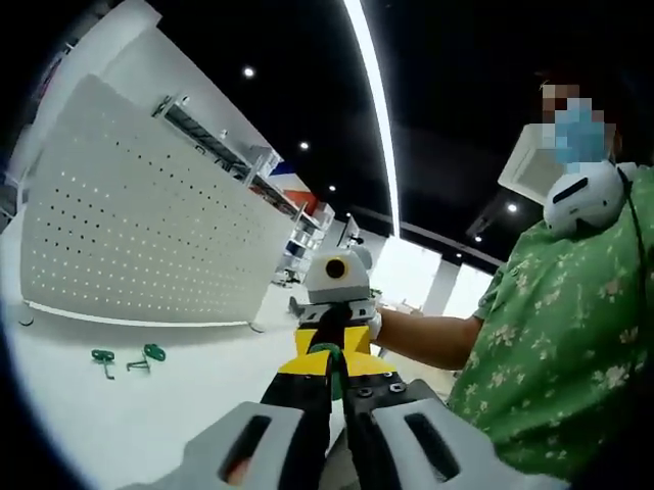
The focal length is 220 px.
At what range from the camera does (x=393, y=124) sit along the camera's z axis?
2.412 meters

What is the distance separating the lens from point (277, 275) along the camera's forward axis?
1688 mm

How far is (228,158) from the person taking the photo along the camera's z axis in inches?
100.47

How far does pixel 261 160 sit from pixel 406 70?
2.121 metres

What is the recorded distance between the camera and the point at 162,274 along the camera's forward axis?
0.333 metres

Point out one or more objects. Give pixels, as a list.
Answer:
- white worktop (123, 408)

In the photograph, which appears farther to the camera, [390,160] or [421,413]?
[390,160]

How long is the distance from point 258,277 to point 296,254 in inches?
170.90

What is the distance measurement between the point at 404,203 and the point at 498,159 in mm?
2560

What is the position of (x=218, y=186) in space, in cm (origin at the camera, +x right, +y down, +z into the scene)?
(-24.0, -13.3, 39.2)

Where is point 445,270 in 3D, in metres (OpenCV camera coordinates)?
(3.099, 0.551, 5.389)

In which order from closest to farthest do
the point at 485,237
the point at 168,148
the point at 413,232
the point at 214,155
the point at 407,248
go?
1. the point at 168,148
2. the point at 214,155
3. the point at 485,237
4. the point at 413,232
5. the point at 407,248

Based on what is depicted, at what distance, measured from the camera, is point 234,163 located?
2.694m

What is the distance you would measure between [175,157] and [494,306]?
1.812 feet

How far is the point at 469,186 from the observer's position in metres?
2.796

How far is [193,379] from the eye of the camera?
0.268m

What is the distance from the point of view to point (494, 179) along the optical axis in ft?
7.612

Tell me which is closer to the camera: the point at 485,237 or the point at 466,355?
the point at 466,355
